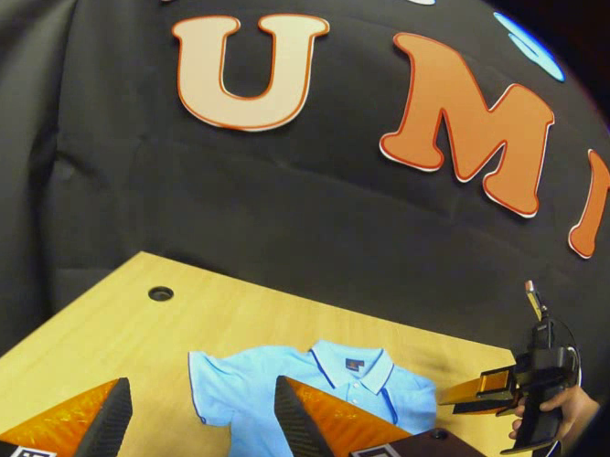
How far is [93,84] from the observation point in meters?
0.48

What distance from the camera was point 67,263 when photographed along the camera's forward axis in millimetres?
576

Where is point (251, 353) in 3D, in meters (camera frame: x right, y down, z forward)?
(-0.086, 0.258, 0.485)

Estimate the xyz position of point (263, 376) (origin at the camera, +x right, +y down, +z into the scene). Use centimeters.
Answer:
(-5.4, 28.2, 43.7)

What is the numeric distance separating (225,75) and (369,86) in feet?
0.95

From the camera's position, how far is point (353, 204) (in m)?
0.59

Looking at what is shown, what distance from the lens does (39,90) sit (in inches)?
15.80

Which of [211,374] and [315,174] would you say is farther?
[315,174]

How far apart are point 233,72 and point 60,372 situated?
720mm

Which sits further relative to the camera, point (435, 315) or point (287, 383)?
point (435, 315)

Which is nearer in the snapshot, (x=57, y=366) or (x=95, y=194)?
(x=57, y=366)

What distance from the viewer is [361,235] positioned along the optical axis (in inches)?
24.34

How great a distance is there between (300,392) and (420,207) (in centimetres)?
52.5

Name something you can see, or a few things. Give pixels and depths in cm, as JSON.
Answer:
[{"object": "wooden table", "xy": [92, 336], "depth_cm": 39.0}]

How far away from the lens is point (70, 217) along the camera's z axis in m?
0.56

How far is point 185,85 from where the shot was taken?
20.70 inches

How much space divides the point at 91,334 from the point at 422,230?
69.9 centimetres

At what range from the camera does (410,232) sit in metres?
0.60
